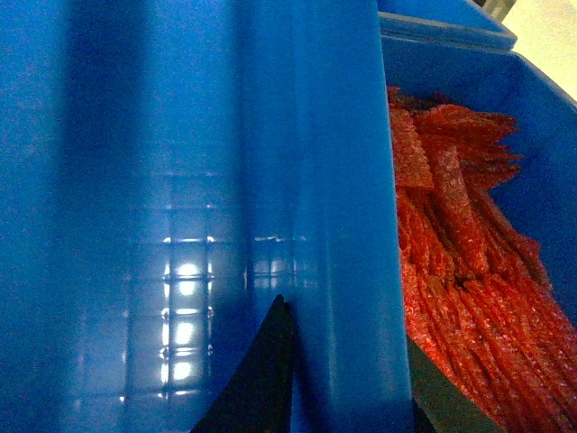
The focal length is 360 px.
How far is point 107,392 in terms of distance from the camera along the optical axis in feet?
0.58

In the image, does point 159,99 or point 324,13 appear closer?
point 324,13

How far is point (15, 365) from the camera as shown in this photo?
0.17m

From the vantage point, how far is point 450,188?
295 mm

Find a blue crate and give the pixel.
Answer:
[541,118]

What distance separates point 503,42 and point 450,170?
0.615 feet

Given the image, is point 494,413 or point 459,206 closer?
point 494,413

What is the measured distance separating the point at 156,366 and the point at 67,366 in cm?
4.2

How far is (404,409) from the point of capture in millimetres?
61

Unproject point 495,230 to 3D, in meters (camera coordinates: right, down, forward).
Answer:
(0.181, 0.006, 0.325)

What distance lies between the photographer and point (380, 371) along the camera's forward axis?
62mm

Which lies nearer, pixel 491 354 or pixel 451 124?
pixel 491 354

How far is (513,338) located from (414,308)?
0.07m

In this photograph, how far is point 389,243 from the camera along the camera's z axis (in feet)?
0.22

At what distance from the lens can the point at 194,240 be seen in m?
0.21

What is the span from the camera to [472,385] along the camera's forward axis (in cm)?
22.0

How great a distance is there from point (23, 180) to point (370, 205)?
205 mm

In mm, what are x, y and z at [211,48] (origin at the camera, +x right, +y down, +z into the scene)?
(-54, -115, 235)
